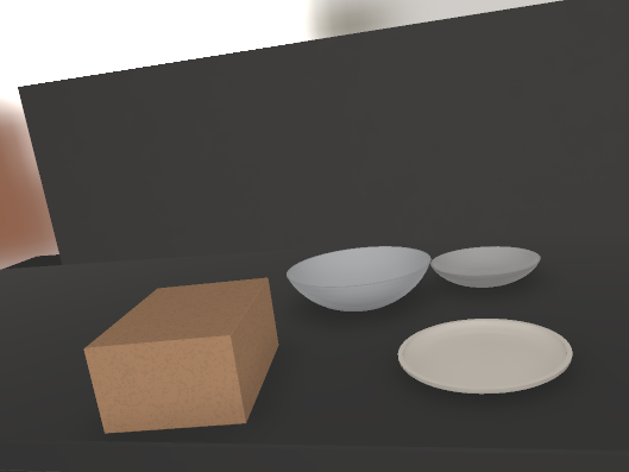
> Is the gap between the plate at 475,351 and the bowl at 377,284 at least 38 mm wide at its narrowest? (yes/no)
yes
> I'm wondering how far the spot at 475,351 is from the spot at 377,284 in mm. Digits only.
138
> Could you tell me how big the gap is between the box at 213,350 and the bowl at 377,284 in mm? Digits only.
62
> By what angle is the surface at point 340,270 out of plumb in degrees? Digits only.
42
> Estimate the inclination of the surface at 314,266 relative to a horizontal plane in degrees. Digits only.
59
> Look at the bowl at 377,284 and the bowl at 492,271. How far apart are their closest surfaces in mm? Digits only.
14
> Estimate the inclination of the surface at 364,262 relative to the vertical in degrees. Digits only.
38
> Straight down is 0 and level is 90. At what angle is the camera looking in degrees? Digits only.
78
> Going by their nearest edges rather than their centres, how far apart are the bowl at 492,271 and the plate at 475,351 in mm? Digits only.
99
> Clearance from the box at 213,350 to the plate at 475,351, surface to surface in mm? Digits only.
124
